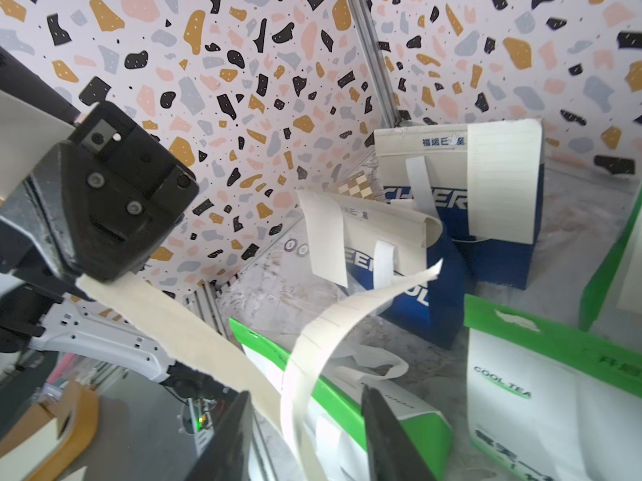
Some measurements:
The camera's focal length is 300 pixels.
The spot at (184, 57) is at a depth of 60.5 centimetres.
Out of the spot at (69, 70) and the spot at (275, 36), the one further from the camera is the spot at (275, 36).
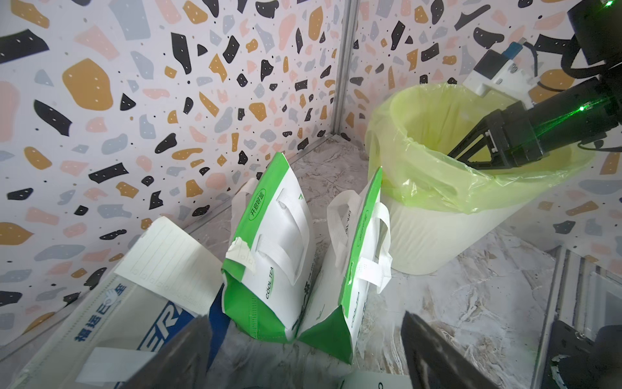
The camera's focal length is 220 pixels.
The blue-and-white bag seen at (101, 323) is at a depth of 20.6 centimetres.
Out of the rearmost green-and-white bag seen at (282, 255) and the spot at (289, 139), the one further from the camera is the spot at (289, 139).
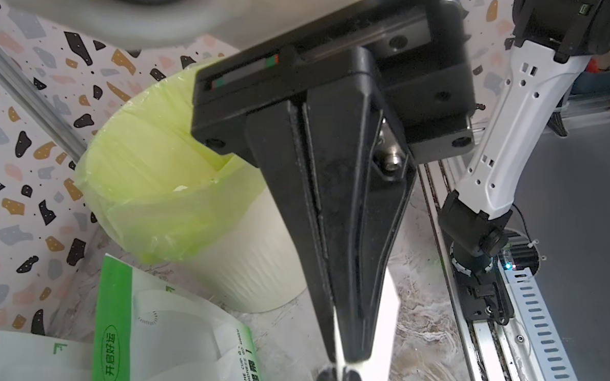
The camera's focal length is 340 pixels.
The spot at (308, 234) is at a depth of 10.9 centimetres.
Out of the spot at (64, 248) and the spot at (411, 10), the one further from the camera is the spot at (64, 248).
